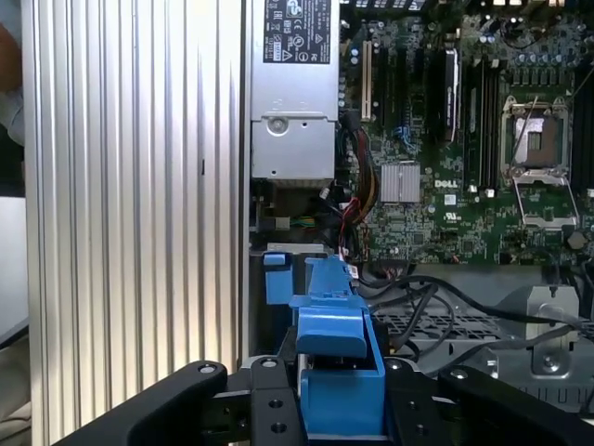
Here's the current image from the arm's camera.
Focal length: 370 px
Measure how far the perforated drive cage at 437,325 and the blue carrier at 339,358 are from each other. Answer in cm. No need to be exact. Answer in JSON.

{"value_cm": 32}

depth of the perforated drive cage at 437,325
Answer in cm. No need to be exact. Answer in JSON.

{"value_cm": 39}

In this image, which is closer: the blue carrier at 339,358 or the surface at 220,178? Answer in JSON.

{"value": "blue carrier at 339,358"}

